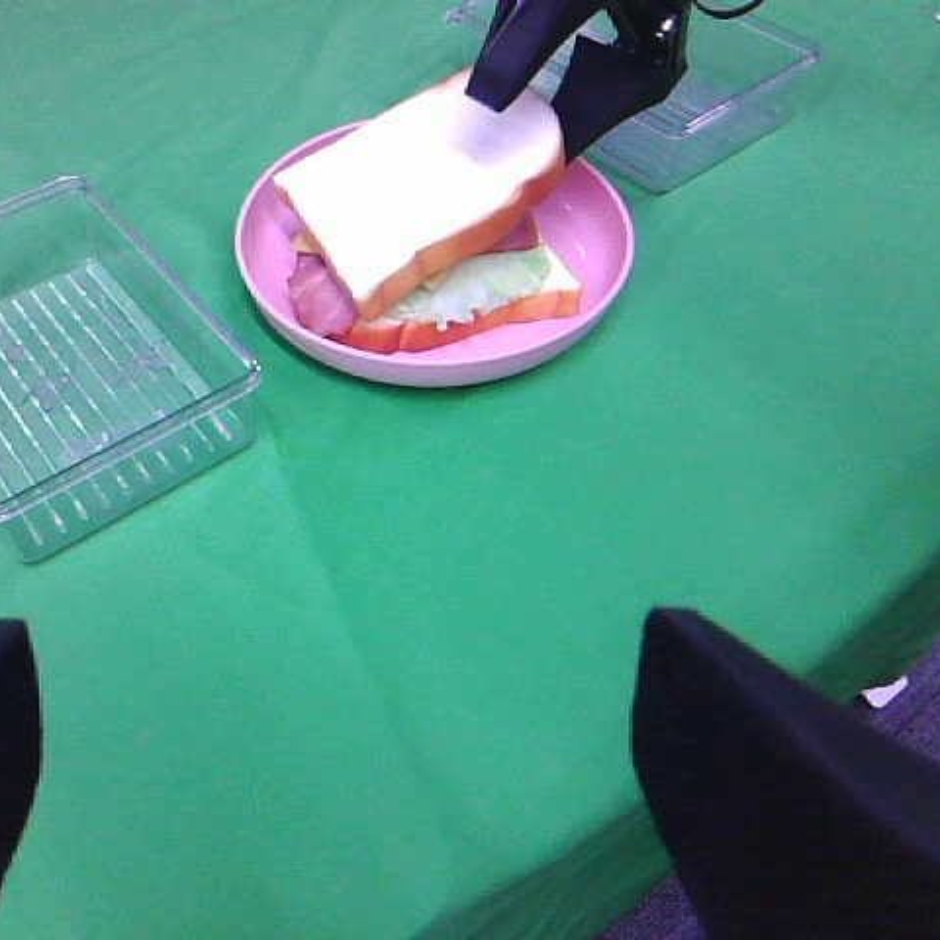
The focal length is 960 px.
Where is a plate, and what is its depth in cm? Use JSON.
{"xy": [582, 220], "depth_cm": 53.5}
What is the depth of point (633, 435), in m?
0.46
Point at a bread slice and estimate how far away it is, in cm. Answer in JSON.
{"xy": [429, 181], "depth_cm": 48.0}
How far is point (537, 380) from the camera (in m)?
0.48
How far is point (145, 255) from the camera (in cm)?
48.5
